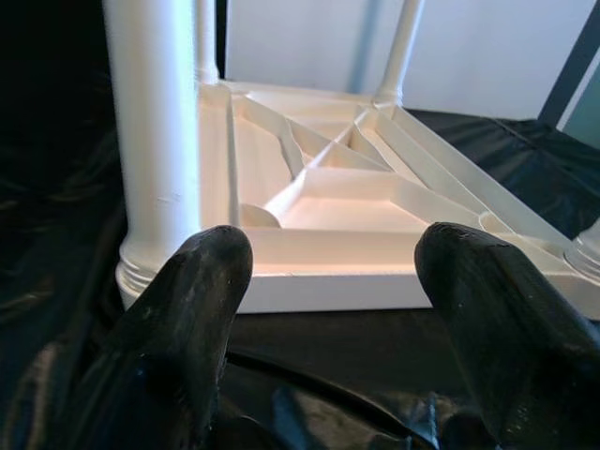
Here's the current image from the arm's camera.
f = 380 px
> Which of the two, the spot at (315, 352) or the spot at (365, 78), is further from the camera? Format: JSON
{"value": "spot at (365, 78)"}
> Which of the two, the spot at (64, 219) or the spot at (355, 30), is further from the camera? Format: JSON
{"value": "spot at (355, 30)"}
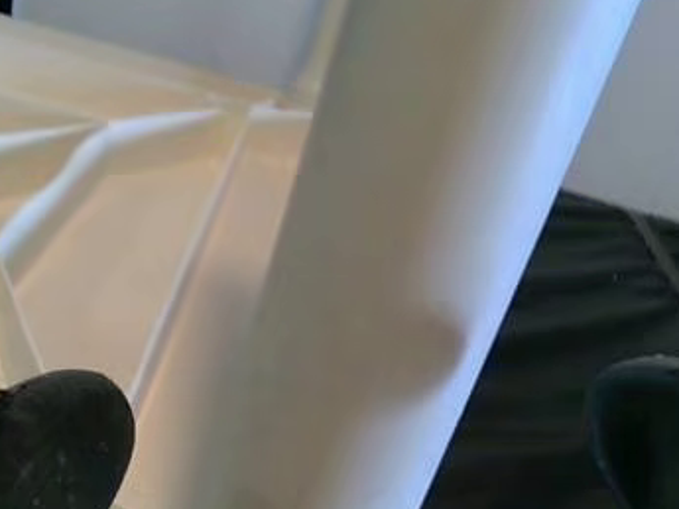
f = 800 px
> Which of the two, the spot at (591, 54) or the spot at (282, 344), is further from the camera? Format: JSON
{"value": "spot at (282, 344)"}
